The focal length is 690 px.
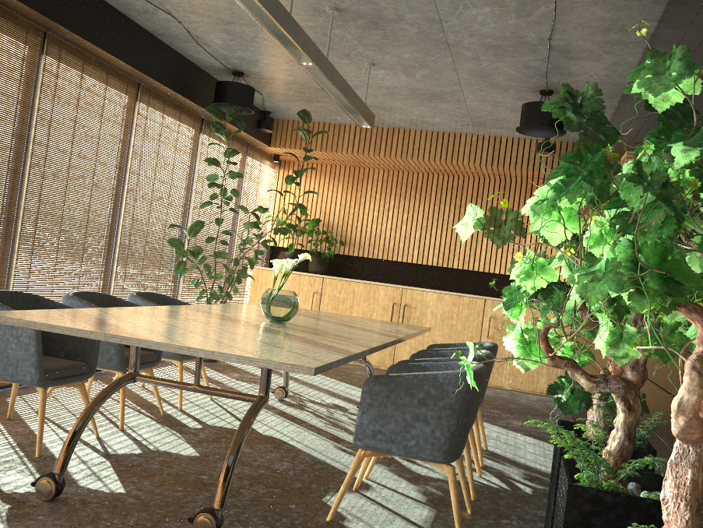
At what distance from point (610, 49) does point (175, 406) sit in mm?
4824

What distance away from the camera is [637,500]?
179 cm

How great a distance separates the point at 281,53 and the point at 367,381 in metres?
4.38

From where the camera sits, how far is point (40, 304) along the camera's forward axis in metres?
4.96

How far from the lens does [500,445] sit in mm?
6218

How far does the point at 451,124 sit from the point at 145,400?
5.33m

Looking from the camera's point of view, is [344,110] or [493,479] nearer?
[493,479]

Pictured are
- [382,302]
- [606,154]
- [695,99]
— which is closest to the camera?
[606,154]

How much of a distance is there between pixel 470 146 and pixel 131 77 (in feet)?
15.3

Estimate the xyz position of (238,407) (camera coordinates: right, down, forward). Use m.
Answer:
(-1.04, 1.32, 6.40)

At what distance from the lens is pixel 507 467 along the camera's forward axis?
5448 millimetres

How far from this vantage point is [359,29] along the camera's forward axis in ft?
19.9

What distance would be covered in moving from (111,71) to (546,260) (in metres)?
6.29

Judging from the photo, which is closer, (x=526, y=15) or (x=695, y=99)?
(x=695, y=99)

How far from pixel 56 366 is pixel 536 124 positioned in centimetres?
494

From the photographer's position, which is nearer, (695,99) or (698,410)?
(698,410)

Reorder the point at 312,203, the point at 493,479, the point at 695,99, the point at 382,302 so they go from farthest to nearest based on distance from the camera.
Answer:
the point at 312,203
the point at 382,302
the point at 493,479
the point at 695,99

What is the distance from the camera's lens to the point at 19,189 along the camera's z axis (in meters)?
5.79

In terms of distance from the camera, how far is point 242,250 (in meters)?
9.73

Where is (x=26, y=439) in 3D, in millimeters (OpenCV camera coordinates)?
(-2144, 1159, 4606)

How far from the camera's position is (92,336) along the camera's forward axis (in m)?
3.36

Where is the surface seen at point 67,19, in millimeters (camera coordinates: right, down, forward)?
(-2356, -2024, 5741)

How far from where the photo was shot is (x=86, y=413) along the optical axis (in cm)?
375
